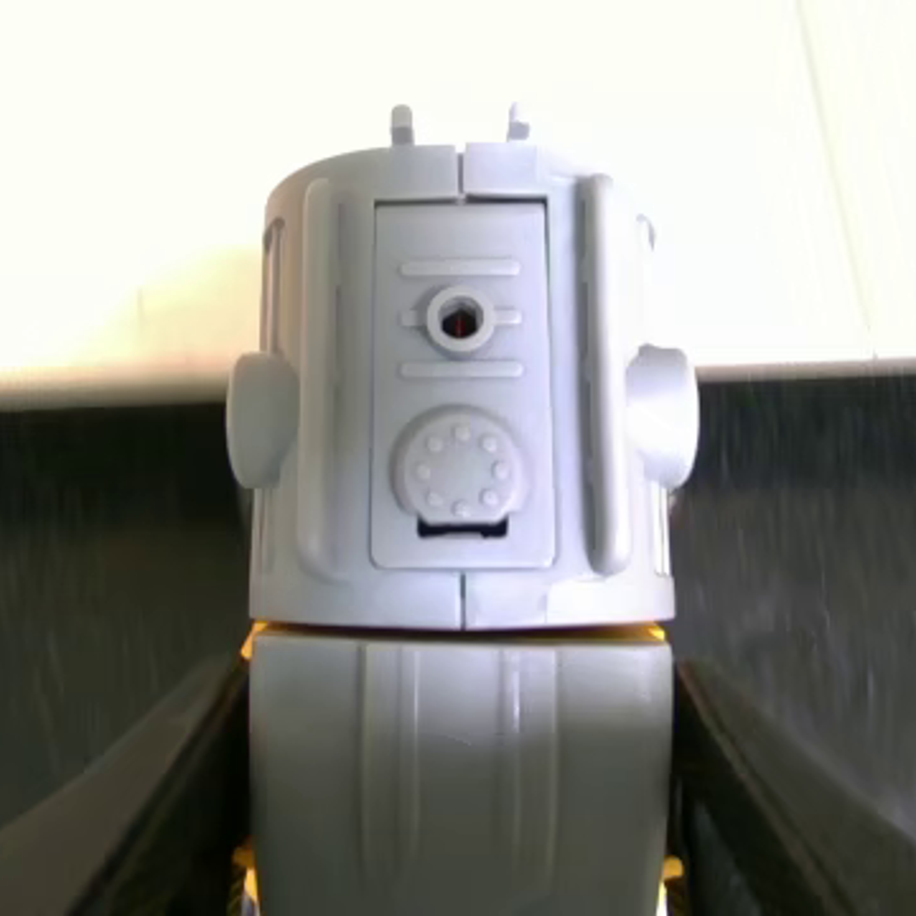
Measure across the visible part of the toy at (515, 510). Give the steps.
True span ≈ 4.2 cm
Endpoints: (253, 512), (665, 509)
Apparent span = √((665 - 253)² + (512 - 509)²) = 412 px
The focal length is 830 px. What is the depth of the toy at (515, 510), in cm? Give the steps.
Depth = focal length · true span / apparent span = 830 · 4.2 / 412 = 8.5 cm
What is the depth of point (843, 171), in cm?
19.9
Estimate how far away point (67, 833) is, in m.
0.062
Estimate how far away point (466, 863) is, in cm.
7.7
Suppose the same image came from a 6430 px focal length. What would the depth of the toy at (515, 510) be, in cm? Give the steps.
Depth = focal length · true span / apparent span = 6430 · 4.2 / 412 = 65.5 cm
